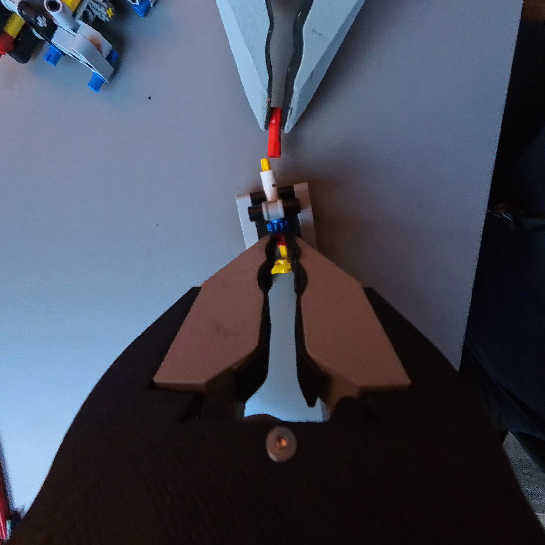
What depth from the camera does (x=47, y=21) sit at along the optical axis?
0.12 metres

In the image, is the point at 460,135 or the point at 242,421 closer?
the point at 242,421

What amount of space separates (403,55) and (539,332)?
0.23 meters

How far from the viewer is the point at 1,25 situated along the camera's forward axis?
124mm

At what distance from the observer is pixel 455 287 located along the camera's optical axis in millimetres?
159

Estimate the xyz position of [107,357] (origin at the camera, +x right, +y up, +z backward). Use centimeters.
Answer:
(-10.0, -5.1, -16.5)

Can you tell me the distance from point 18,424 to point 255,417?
0.471 feet

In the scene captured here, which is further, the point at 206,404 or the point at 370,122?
the point at 370,122

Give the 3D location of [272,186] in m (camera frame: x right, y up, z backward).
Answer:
(0.001, 0.046, -0.136)

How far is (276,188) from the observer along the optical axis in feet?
0.45

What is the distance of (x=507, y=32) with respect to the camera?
14.0 cm

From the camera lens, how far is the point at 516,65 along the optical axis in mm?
225

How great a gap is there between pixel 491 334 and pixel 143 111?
328 millimetres

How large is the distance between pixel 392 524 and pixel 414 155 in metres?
0.17

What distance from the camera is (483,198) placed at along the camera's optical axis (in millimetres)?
152

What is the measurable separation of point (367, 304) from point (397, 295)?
0.09m

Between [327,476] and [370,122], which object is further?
[370,122]

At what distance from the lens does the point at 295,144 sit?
149 millimetres

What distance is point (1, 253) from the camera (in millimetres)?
157

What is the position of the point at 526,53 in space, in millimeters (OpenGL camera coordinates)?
(242, 209, -226)

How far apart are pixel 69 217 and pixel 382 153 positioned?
187 mm
